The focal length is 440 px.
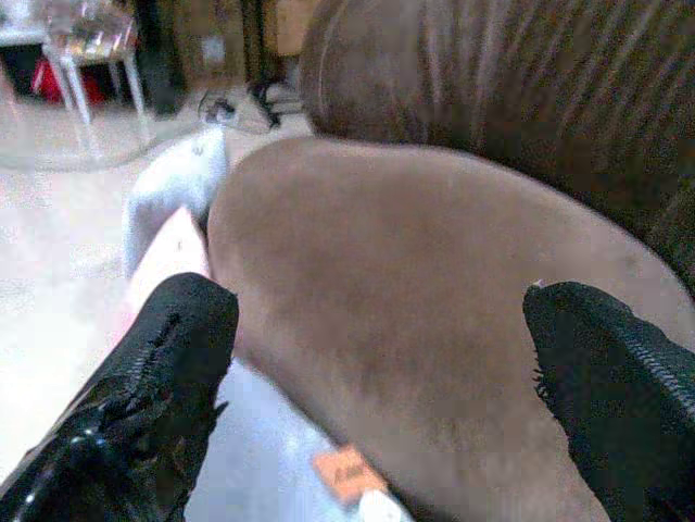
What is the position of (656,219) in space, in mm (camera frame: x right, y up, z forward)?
(379, 45, 540)

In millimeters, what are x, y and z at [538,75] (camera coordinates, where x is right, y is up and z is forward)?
(274, 259, 632)

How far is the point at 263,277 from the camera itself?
1.439 feet

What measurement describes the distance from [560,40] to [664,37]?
12.1cm

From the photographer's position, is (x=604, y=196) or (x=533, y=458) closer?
(x=533, y=458)

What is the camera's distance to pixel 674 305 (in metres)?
0.457

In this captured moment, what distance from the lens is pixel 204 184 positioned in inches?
25.49

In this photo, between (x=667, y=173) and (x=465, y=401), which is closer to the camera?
(x=465, y=401)

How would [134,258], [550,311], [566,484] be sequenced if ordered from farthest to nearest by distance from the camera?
[134,258]
[566,484]
[550,311]

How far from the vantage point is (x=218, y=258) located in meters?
0.497

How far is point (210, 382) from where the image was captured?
0.083 m

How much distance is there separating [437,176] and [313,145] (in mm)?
207

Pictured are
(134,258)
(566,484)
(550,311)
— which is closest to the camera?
(550,311)

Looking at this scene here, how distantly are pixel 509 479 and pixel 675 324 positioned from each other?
264 mm

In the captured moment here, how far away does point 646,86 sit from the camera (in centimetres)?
54.0

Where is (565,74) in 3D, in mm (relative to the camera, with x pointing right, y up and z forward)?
(301, 250, 608)

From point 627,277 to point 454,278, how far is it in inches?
8.27

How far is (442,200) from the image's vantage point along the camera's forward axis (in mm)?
542

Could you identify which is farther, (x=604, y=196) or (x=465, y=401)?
(x=604, y=196)

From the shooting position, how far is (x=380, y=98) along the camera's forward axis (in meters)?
0.707

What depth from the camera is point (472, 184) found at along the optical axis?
1.981 ft

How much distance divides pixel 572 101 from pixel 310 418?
1.787ft

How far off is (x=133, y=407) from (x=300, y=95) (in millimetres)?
749
